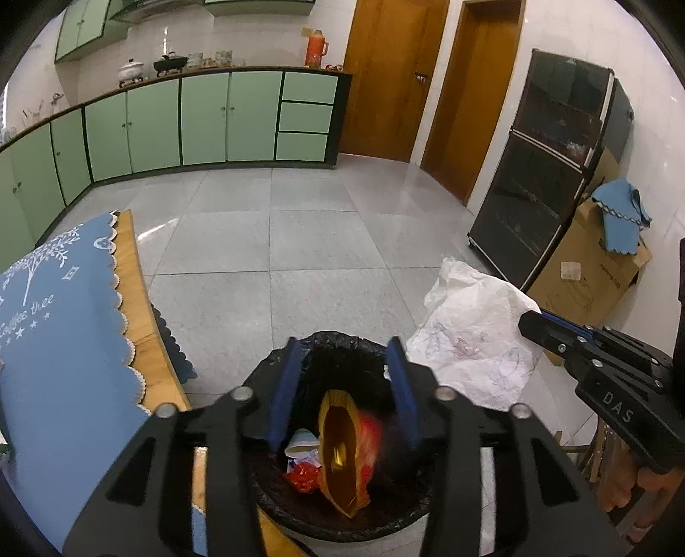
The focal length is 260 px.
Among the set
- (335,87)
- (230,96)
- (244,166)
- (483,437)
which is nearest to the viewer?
(483,437)

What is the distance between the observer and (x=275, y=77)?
1.307 m

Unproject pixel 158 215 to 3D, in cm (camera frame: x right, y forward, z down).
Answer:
(-101.5, 114.0, -35.4)

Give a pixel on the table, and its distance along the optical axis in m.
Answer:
(129, 309), 0.187 m

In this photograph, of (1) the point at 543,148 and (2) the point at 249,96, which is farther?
(2) the point at 249,96

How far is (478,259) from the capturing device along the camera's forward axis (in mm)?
1314

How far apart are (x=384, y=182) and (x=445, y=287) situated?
74.77 inches

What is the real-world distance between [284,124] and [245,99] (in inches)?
13.47

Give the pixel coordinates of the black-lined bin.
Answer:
(274, 360)

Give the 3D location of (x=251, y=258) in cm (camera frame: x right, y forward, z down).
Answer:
(-37.5, 101.5, -9.1)

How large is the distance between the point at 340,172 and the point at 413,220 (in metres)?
0.745

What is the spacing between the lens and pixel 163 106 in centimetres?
118.5

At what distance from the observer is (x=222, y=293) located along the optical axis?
0.850m

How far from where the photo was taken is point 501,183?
3.492ft

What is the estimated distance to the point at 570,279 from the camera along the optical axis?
0.767 m

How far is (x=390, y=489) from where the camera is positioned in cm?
34.9

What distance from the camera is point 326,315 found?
2.838 ft

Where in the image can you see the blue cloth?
[56, 343]

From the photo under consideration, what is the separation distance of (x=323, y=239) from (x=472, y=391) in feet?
3.602

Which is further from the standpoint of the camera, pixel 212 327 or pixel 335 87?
pixel 335 87
